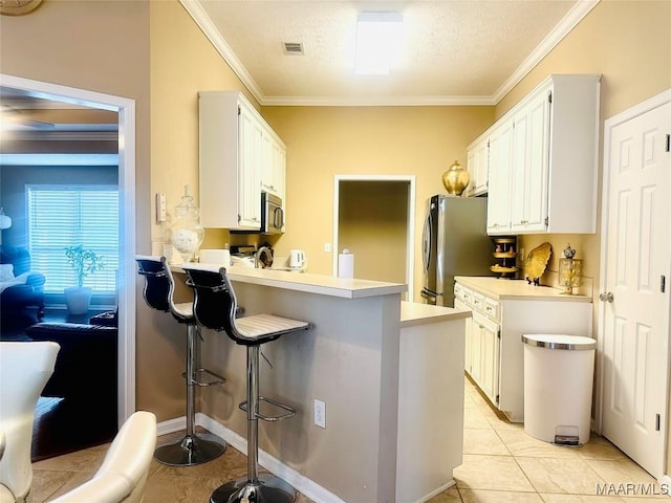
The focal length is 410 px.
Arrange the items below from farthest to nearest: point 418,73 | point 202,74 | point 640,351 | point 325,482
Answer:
point 418,73 → point 202,74 → point 640,351 → point 325,482

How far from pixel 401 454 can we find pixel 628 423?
1.53 metres

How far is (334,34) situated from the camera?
11.1ft

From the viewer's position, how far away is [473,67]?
4.03 metres

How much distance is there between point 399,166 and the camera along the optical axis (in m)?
5.02

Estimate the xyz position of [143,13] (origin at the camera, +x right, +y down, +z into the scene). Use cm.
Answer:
(-120, -149, 252)

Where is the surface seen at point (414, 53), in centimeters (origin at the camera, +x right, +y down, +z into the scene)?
(73, -182, 373)

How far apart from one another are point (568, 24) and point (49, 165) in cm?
694

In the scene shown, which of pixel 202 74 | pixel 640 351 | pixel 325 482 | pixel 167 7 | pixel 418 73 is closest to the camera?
pixel 325 482

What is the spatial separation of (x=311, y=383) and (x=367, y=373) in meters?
0.38

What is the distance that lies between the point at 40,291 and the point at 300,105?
156 inches

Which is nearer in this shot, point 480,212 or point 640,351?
point 640,351

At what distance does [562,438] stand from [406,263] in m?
3.93

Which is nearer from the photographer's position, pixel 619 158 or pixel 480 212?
pixel 619 158

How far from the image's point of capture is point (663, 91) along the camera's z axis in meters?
2.17

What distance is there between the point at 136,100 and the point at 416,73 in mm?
2803

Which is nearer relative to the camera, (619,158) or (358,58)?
(619,158)

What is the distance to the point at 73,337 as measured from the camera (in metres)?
2.83

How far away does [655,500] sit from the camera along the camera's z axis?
2.01m

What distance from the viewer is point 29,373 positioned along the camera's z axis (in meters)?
1.30

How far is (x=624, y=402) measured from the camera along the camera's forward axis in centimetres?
244

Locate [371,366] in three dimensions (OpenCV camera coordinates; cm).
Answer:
(15, 49, 172)

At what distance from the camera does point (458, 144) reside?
16.3 feet
